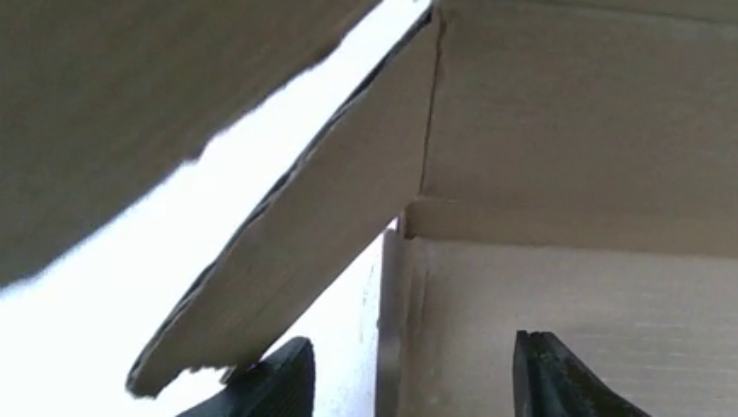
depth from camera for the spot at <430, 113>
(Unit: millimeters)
About 97 mm.
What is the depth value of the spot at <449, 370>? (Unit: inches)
It's about 7.8 in away.
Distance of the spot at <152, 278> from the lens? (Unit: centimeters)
Depth: 21.6 cm.
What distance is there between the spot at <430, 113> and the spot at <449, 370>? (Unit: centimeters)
I'd say 11.7 cm.
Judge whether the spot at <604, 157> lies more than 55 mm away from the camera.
Yes.
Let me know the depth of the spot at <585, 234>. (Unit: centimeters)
Close to 17.4 cm.
